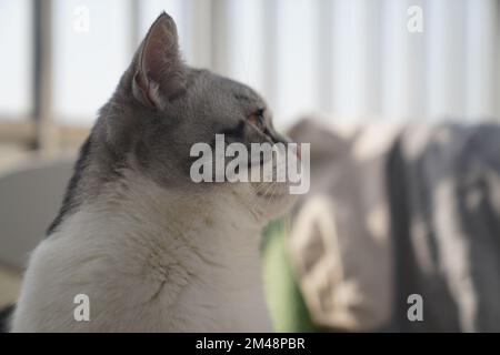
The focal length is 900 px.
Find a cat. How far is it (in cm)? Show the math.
Location: (158, 210)
Endpoints: (116, 330), (207, 70)
Apparent size = sqrt((207 - 116)^2 + (330 - 70)^2) = 275 px
Real size: about 15.5 cm
Depth = focal length * real size / apparent size = 900 * 15.5 / 275 = 50.7 cm
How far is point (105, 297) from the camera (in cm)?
48.2
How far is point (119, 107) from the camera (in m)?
0.49
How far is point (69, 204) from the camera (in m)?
0.51
